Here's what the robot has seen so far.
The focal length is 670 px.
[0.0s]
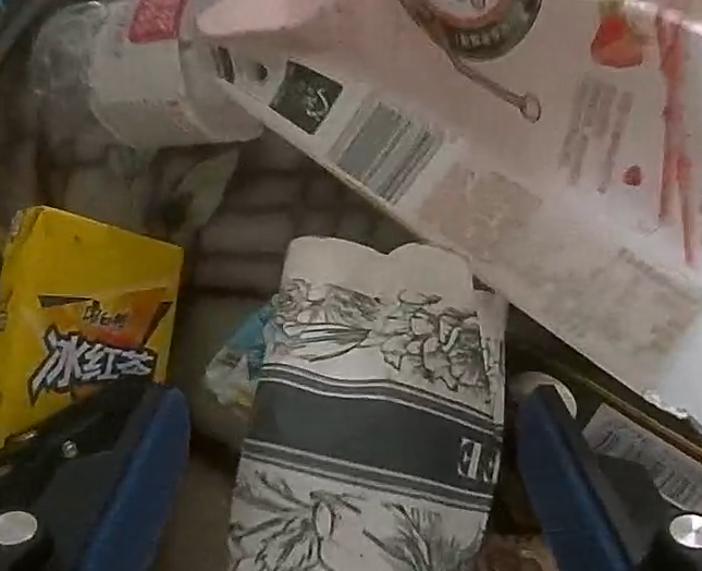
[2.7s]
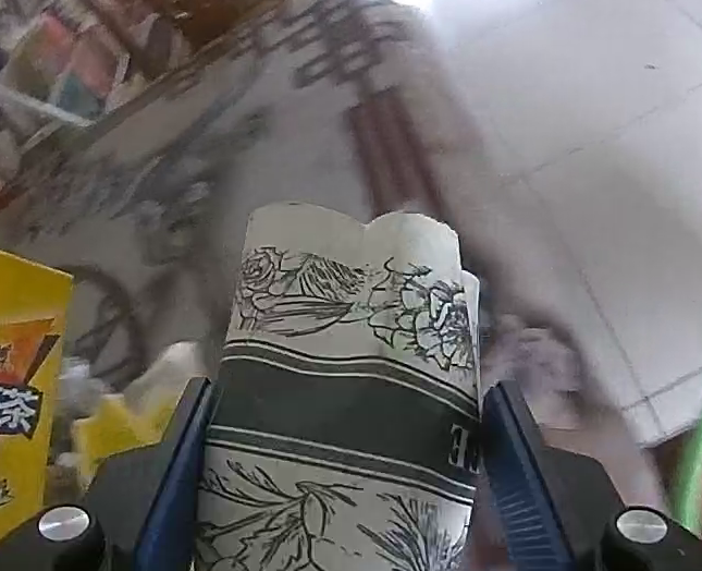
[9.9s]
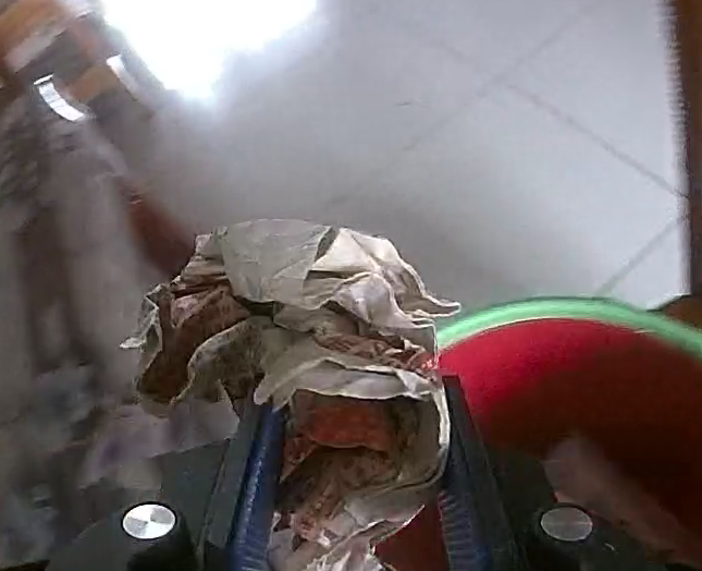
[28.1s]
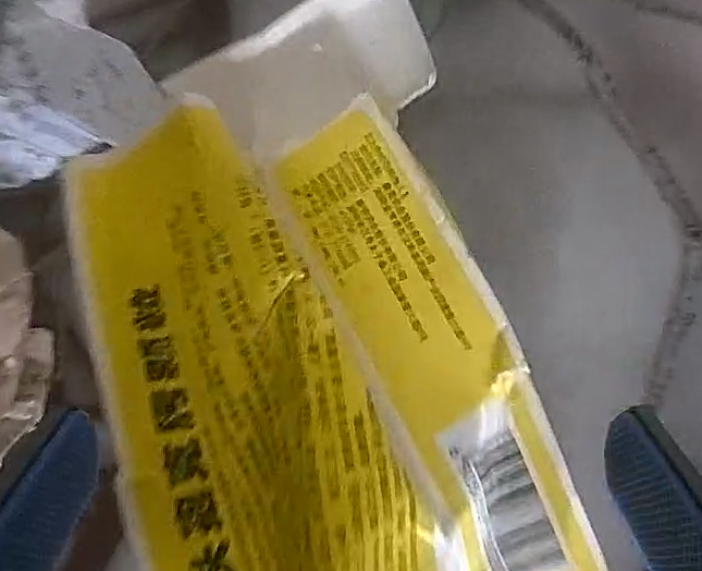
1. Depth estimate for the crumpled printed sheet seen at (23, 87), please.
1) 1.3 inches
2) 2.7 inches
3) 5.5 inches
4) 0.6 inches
3)
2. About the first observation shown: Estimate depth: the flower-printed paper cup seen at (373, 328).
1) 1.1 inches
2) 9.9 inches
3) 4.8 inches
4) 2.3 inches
3)
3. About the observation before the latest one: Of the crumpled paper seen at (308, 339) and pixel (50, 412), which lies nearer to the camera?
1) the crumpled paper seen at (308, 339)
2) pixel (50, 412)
1)
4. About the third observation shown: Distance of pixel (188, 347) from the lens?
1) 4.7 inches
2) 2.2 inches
1)
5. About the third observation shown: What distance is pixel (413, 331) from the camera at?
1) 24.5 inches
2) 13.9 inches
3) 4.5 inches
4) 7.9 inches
3)
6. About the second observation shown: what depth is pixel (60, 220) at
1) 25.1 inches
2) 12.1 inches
1)
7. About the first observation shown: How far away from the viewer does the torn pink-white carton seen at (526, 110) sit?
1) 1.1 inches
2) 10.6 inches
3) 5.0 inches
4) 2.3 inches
3)
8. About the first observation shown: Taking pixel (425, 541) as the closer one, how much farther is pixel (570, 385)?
0.9 inches.
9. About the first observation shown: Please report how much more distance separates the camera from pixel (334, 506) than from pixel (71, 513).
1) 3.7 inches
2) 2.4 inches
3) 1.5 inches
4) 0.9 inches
4)
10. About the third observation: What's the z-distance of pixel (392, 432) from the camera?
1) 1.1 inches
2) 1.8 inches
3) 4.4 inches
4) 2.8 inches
3)
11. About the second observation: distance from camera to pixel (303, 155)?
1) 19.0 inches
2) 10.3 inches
1)
